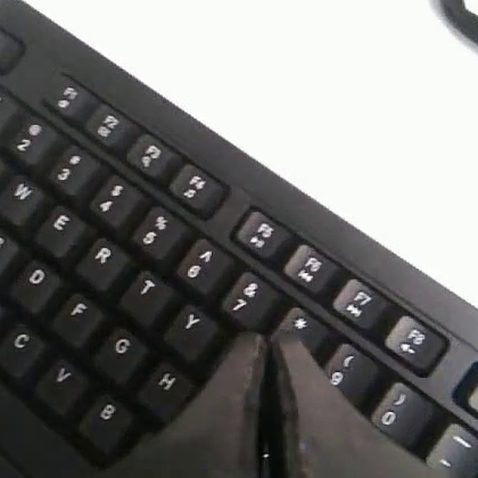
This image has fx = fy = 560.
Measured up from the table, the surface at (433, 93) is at 0.0 cm.
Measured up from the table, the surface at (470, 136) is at 0.0 cm.
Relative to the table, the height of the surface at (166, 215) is 2.1 cm.
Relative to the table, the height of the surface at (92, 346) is 1.9 cm.
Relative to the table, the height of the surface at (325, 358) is 2.3 cm.
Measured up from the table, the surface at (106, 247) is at 2.0 cm.
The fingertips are 7.5 cm off the table.
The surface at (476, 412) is 2.6 cm above the table.
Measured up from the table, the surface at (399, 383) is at 2.4 cm.
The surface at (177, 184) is 2.2 cm above the table.
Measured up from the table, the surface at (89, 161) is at 2.0 cm.
